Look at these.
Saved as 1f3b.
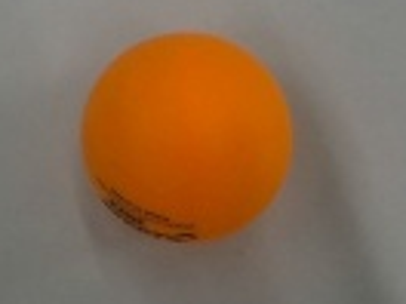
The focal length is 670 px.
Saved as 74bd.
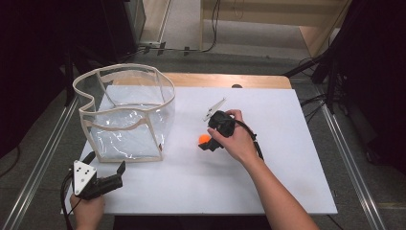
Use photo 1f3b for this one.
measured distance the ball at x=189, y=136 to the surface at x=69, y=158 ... 2in
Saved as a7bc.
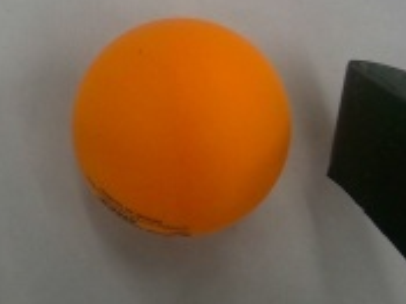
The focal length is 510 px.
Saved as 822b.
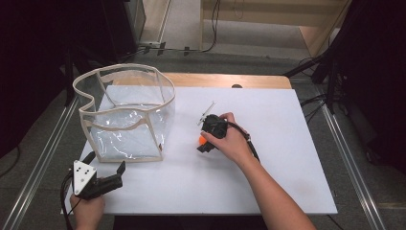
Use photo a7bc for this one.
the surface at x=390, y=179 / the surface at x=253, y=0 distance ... 2in
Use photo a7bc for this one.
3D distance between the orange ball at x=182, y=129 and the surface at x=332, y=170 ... 2in
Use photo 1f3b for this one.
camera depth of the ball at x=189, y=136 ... 5in
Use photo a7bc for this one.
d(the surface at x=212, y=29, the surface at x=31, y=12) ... 2in
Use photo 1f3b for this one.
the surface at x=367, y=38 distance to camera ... 6in
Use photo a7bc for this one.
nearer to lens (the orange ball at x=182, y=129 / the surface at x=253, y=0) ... the orange ball at x=182, y=129
